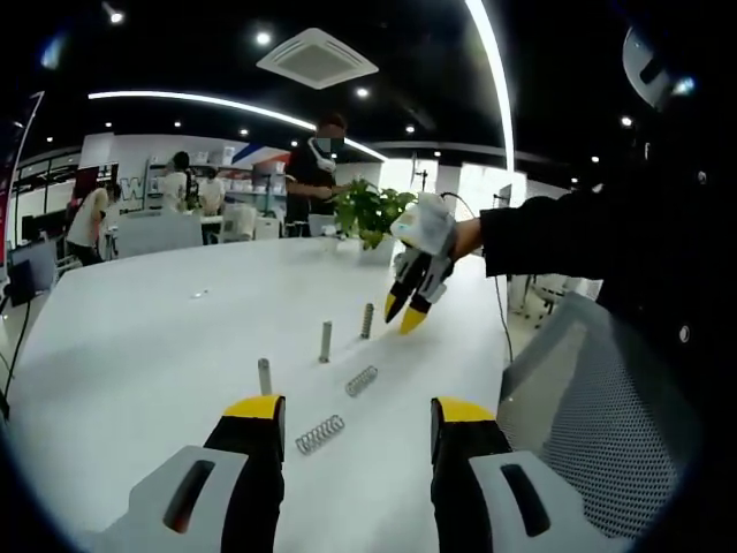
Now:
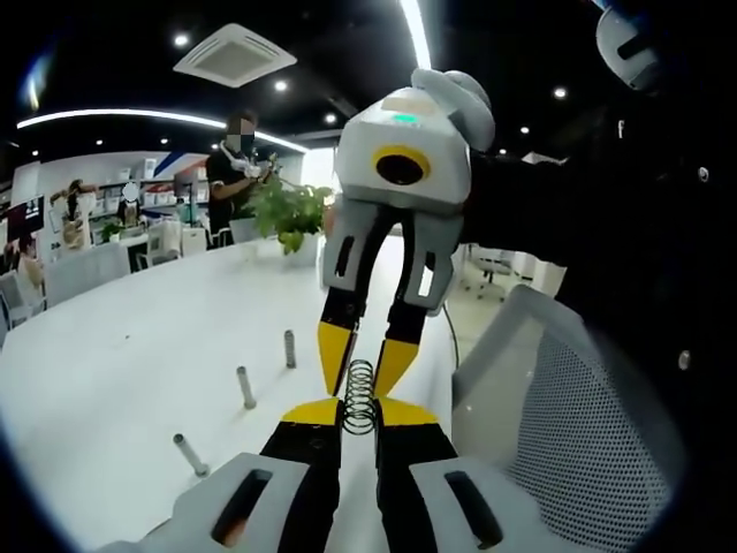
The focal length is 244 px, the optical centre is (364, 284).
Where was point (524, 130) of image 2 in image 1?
[594, 159]
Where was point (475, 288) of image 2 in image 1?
[534, 318]
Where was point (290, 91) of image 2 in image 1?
[371, 99]
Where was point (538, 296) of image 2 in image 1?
[584, 300]
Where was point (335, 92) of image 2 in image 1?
[415, 104]
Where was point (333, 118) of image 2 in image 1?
[412, 129]
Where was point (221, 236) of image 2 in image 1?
[297, 228]
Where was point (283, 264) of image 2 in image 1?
[360, 259]
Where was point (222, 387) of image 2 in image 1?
[298, 344]
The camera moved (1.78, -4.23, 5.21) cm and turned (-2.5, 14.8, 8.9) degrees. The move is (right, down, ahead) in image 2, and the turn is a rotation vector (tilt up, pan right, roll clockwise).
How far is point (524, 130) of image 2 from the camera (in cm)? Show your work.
Match in image 1: (594, 159)
Lens distortion: too large to triangulate
Estimated depth ≈ 307.7 cm
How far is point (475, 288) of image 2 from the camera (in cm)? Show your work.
Match in image 1: (534, 318)
Lens distortion: too large to triangulate
Estimated depth ≈ 347.3 cm
